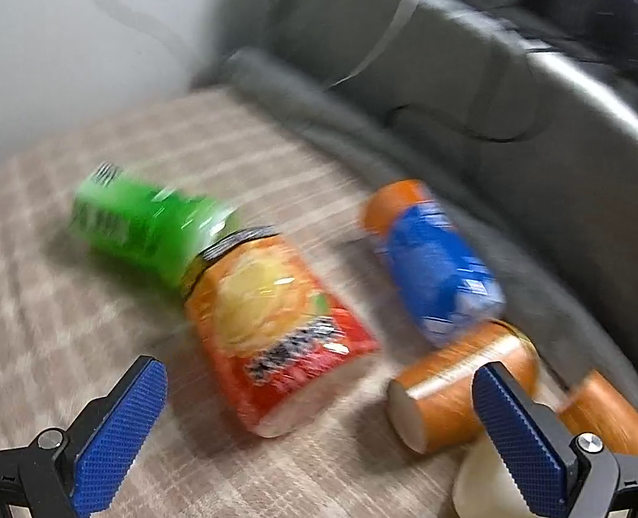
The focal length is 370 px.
The surface at [398, 121] is at a depth of 363 mm.
The surface at [64, 202] appears at a camera distance of 277 mm.
Between the surface at [72, 320] and the surface at [362, 269], the greater distance from the camera belongs to the surface at [362, 269].
